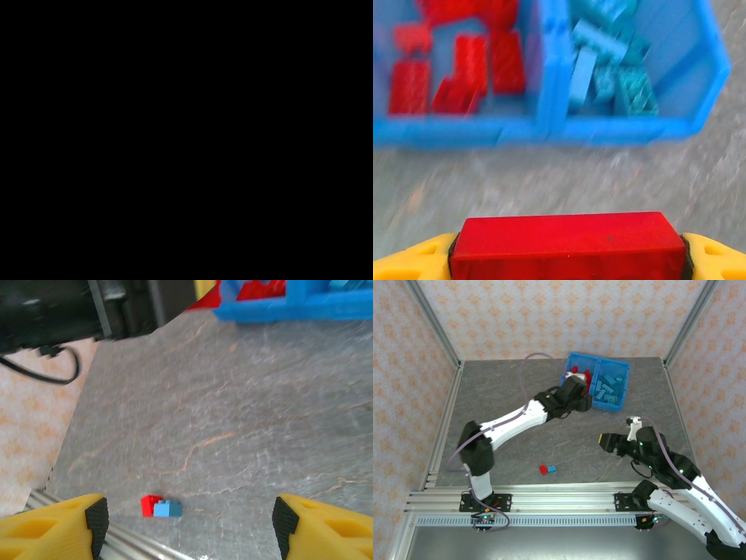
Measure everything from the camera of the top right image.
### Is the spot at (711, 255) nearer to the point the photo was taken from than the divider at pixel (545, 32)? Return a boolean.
true

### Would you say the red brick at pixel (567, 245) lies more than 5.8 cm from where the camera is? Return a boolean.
true

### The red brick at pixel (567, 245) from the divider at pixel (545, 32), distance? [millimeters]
Roughly 190 mm in a straight line.

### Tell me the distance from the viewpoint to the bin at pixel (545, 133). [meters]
It's 0.264 m away.

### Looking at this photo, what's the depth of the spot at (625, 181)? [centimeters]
It's about 32.4 cm away.

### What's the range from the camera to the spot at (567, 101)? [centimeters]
Depth: 24.6 cm.

